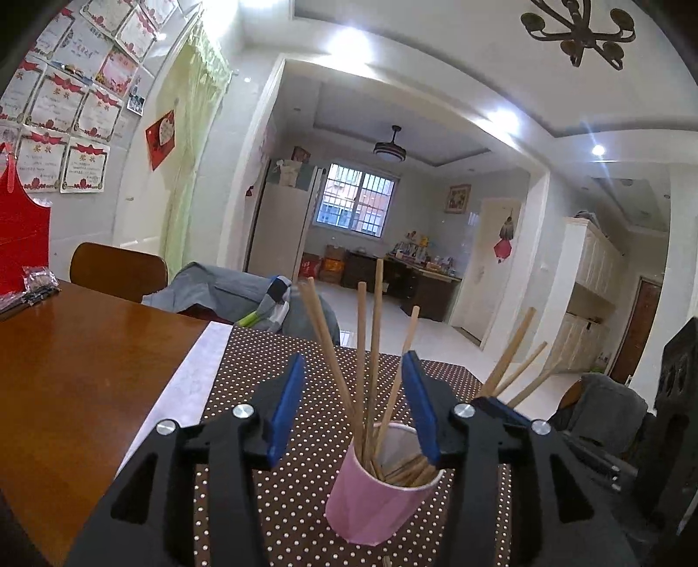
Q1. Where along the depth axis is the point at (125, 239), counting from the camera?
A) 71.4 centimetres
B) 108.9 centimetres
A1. B)

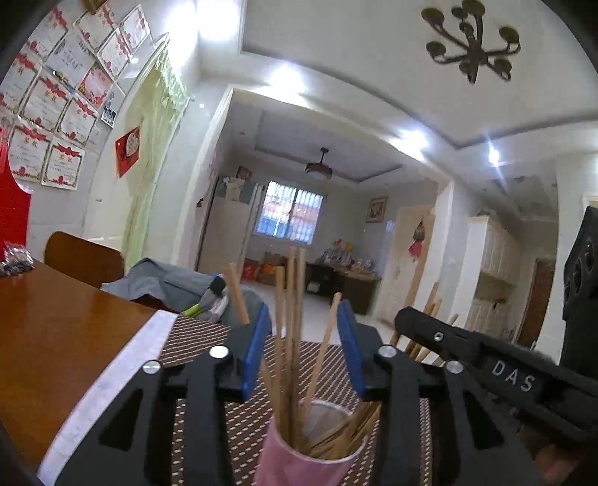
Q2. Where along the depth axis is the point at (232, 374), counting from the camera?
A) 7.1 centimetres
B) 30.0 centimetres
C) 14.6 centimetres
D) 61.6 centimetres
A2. A)

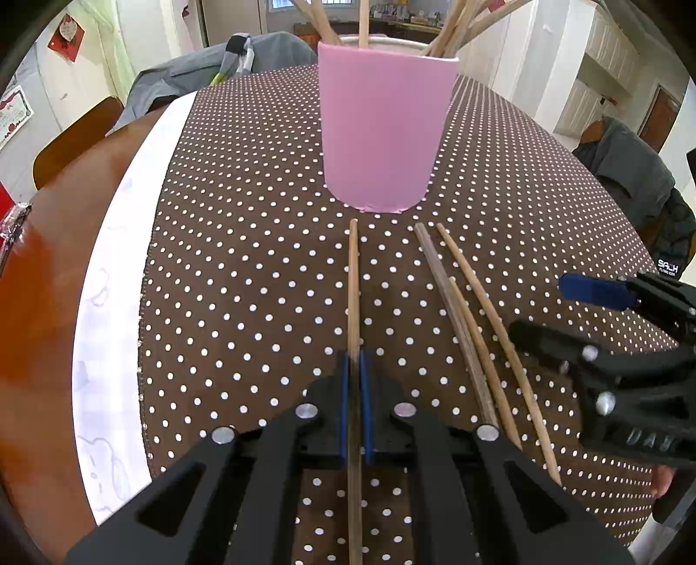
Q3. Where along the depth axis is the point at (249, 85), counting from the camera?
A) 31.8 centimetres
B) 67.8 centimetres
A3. A)

